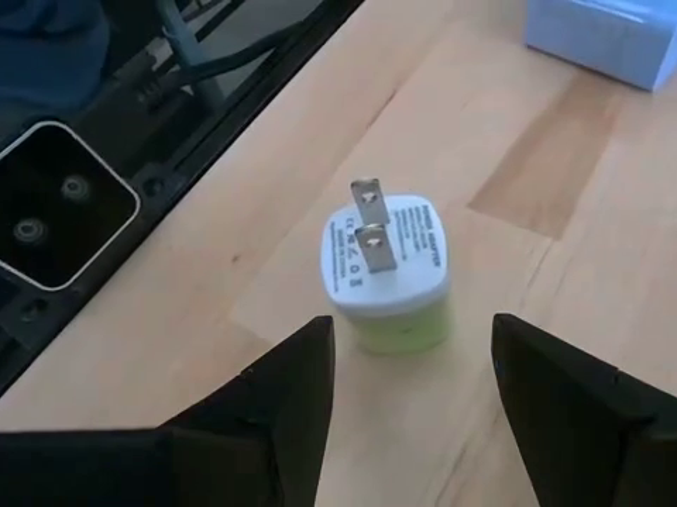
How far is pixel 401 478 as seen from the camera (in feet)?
0.375

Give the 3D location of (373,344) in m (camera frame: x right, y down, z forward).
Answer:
(0.010, 0.025, 0.127)

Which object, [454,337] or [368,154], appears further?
[368,154]

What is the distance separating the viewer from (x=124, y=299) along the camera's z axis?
16.6 centimetres

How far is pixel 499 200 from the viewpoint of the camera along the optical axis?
0.490 feet

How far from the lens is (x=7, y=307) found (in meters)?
0.171

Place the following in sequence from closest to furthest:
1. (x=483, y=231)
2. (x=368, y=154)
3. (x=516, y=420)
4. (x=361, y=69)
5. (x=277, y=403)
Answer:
(x=277, y=403)
(x=516, y=420)
(x=483, y=231)
(x=368, y=154)
(x=361, y=69)

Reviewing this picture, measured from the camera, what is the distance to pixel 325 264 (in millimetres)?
112

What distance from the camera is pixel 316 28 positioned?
0.225 m

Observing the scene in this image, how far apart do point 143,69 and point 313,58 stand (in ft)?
0.255

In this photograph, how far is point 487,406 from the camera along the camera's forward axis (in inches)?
4.62

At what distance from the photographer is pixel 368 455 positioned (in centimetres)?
11.9

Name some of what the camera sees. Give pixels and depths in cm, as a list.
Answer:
- small green plug adapter (388, 276): 10.5 cm

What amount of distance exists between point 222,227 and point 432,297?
0.096m

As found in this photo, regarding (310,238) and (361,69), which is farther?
(361,69)

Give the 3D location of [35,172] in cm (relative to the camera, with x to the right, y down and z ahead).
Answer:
(-8.8, -2.4, 14.1)

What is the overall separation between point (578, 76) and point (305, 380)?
0.537ft

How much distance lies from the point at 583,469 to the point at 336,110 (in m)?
0.160
